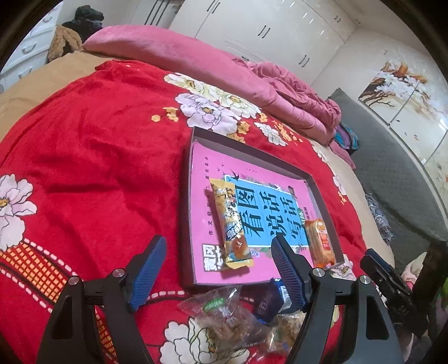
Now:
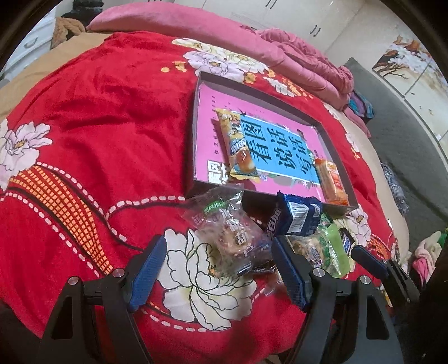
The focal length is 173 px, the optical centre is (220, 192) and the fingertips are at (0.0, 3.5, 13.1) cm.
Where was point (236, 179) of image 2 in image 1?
[232, 269]
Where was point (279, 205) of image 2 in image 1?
[271, 289]
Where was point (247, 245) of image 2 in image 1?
[243, 334]
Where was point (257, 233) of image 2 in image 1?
[252, 322]
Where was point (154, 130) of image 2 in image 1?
[146, 206]
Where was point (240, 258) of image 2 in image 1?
[237, 342]
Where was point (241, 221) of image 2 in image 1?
[238, 316]
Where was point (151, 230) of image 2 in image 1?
[155, 326]
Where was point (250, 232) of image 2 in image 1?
[247, 324]
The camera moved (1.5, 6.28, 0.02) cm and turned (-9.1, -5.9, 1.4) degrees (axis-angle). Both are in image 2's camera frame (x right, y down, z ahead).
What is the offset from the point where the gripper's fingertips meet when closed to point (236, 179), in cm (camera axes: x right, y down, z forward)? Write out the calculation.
Match in image 1: (232, 269)
Lens distortion: too large to triangulate
Estimated depth ≈ 18.0 cm
Right of the camera = (x − centre x) × depth ÷ focal length = (236 − 220) × 18.0 ÷ 173 = 1.7 cm
Down from the camera = (y − centre y) × depth ÷ focal length = (179 − 192) × 18.0 ÷ 173 = -1.4 cm
From the fingertips = (right, down, depth) − fingertips = (1.7, -1.4, 18.0) − (0.0, 3.5, 13.1) = (1.7, -4.9, 4.9) cm
Between the fingers? no
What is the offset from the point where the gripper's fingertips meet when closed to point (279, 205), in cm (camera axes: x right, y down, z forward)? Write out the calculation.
Match in image 1: (271, 289)
Lens distortion: too large to triangulate
Estimated depth ≈ 16.3 cm
Right of the camera ≈ 5.8 cm
Down from the camera ≈ 1.3 cm
From the fingertips = (right, down, depth) − fingertips = (5.8, 1.3, 16.3) − (0.0, 3.5, 13.1) = (5.8, -2.2, 3.2) cm
Between the fingers? no
